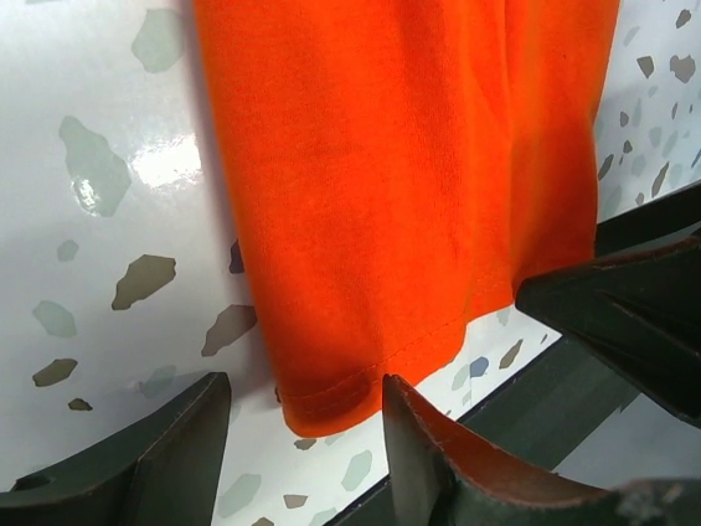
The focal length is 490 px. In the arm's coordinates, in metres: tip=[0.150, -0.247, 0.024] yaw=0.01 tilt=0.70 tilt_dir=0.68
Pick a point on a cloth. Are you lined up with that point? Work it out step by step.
Cloth: pixel (406, 142)
Going straight down, the gripper lands at: (303, 381)
Gap right in the picture ≈ 0.039 m
Gap up in the picture ≈ 0.068 m
Picture right, in the arm's axes = (cos(yaw), sin(yaw)) = (cos(0.01), sin(0.01)) = (1.000, 0.010)
Picture up, in the arm's axes = (-sin(yaw), cos(yaw)) = (-0.010, 1.000)
Move = gap right × picture right + gap up × picture up = 0.039 × (1.000, 0.010) + 0.068 × (-0.010, 1.000) = (0.038, 0.068) m
Target = tip + move = (0.150, -0.247) + (0.038, 0.068) = (0.188, -0.179) m
Distance to move = √(0.038² + 0.068²) = 0.078 m
Lined up (within 0.02 m)? 0.078 ≥ 0.02, so no
